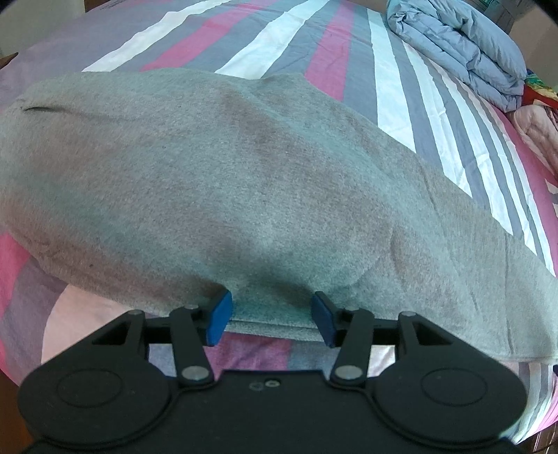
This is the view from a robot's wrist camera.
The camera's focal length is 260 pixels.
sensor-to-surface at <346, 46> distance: 15.0 in
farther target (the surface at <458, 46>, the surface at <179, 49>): the surface at <458, 46>
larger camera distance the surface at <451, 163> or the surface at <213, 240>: the surface at <451, 163>
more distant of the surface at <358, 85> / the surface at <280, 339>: the surface at <358, 85>
